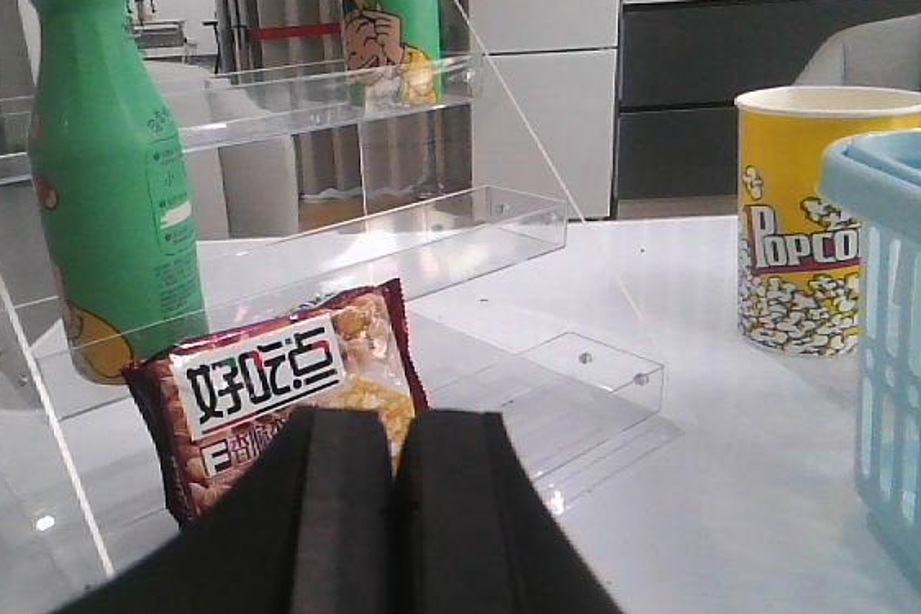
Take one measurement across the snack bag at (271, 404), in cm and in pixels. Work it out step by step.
Actual size ≈ 13.2 cm
Edge pixels: (154, 441), (410, 362)
Size in the image = √((410 - 154)² + (441 - 362)²) = 268 px
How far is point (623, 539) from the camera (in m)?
0.408
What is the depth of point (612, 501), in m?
0.437
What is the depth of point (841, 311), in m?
0.562
